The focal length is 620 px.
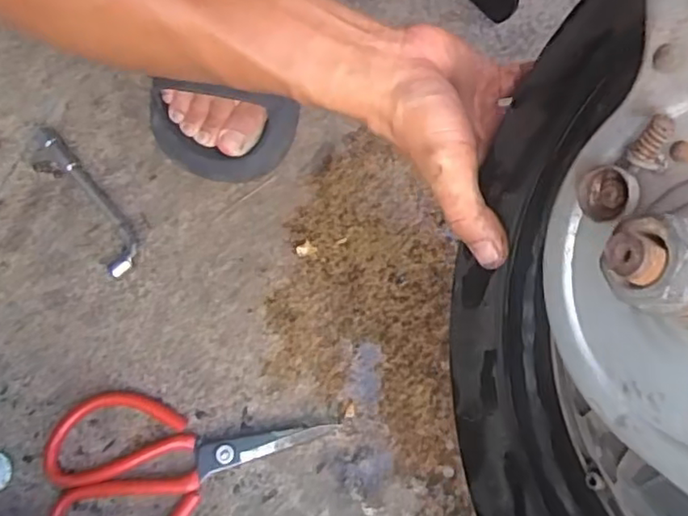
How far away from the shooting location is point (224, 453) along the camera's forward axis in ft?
1.375

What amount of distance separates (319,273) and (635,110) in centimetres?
30.9

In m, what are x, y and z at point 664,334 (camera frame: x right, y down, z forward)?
(0.091, 0.022, 0.182)

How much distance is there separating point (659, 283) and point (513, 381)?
0.534 feet

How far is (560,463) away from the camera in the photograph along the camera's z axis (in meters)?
0.277

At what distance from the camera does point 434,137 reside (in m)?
0.295

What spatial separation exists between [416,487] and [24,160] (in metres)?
0.388

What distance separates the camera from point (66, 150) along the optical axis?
0.484 meters

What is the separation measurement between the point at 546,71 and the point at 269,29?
139mm

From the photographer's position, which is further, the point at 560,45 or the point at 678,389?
the point at 560,45

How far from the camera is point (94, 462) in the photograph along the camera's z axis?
42.3 centimetres

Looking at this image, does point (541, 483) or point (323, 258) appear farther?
point (323, 258)

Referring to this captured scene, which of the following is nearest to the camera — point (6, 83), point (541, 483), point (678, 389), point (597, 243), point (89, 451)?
point (678, 389)

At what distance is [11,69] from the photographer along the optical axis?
509 mm

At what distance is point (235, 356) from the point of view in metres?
0.451

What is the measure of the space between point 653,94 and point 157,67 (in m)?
0.242

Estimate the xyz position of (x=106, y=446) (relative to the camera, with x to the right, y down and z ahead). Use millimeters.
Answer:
(-163, 129, 427)

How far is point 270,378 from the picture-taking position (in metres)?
0.448

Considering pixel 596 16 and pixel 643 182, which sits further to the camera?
pixel 596 16

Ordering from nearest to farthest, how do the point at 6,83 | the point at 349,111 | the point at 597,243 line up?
the point at 597,243
the point at 349,111
the point at 6,83

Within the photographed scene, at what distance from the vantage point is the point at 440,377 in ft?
1.492

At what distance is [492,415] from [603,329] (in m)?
0.115

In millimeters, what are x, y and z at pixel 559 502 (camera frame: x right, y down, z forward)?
(90, 103, 270)
